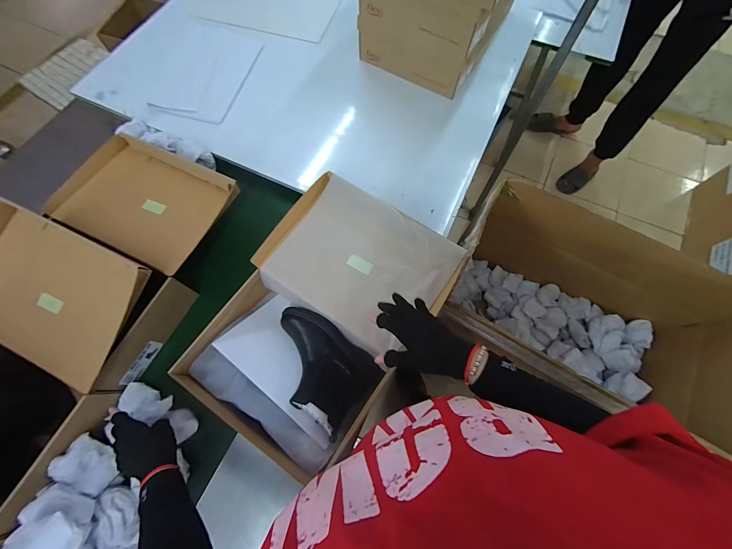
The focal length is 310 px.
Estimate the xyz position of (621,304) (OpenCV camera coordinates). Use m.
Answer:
(0.758, 0.089, 0.929)

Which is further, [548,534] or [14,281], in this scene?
[14,281]

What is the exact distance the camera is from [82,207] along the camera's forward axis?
0.74 metres

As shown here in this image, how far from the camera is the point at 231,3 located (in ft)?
4.85

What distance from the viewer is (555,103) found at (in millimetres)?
2118

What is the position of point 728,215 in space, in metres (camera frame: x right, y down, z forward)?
(1.677, -0.271, 1.445)

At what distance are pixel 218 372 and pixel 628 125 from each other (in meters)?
1.99

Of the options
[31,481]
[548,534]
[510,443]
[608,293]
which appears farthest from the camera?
[608,293]

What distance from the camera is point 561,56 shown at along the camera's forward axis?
36.17 inches

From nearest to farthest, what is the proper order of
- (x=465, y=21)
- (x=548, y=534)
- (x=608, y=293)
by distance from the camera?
(x=548, y=534) < (x=465, y=21) < (x=608, y=293)

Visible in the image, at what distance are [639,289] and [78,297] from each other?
139.6 cm

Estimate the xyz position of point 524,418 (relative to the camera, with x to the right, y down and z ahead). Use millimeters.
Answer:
(142, 129, 281)

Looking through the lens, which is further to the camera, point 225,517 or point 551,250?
point 551,250

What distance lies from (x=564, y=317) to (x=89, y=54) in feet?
6.43

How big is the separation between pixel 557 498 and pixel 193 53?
1299 millimetres

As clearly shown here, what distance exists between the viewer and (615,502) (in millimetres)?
197

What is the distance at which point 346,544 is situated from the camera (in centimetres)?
23.6

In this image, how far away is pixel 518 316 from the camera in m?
0.99

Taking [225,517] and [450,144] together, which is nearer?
[225,517]

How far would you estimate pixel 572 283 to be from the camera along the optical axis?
3.282 ft

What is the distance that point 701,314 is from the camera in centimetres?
78.8

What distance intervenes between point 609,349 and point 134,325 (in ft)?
4.00

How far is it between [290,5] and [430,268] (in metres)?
1.78
